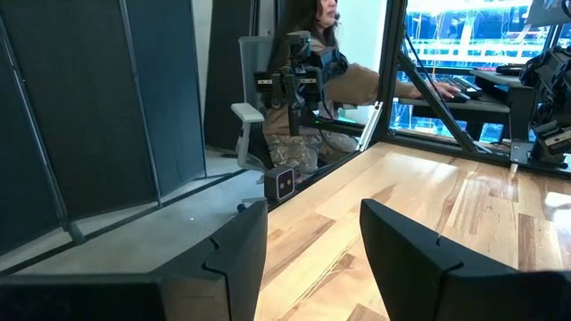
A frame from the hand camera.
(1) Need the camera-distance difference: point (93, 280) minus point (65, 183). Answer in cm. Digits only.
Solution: -152.8
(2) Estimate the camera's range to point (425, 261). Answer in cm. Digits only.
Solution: 6.4
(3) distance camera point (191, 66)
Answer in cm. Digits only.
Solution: 215.7
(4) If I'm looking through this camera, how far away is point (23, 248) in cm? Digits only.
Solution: 148.5
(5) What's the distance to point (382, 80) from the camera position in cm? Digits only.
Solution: 73.3
